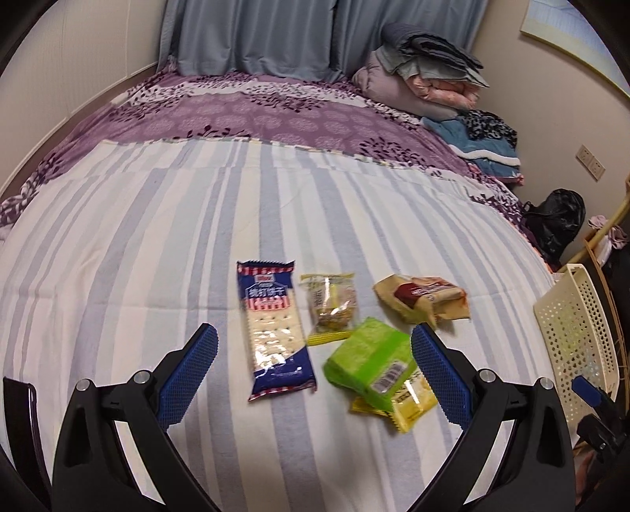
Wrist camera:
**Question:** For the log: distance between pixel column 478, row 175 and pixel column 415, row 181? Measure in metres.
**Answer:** Estimated: 0.532 m.

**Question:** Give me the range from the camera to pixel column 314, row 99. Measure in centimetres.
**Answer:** It's roughly 86.7 cm from the lens.

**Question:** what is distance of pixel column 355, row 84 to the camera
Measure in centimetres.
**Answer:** Somewhere near 111.8 cm.

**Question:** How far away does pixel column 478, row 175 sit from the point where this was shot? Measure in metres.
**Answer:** 0.834 m from the camera.

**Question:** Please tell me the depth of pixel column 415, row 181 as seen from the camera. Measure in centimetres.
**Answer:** About 59.3 cm.

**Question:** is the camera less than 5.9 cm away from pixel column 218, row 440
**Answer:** no

